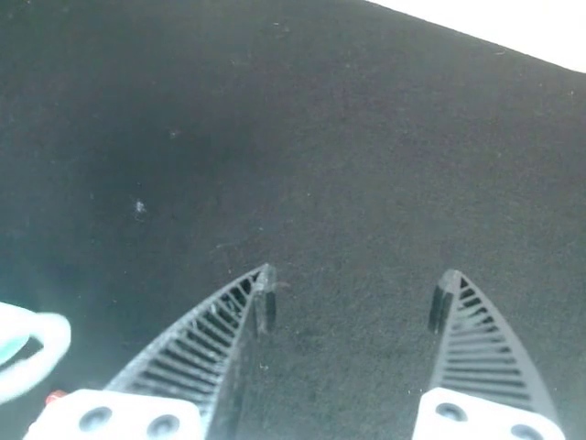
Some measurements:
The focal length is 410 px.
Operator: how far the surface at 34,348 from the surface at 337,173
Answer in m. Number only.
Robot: 0.24
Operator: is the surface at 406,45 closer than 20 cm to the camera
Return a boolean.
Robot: false
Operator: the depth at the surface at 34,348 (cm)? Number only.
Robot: 27
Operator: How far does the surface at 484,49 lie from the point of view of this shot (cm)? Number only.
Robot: 32
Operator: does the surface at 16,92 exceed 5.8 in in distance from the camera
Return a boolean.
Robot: true
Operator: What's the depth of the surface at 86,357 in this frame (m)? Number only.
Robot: 0.27
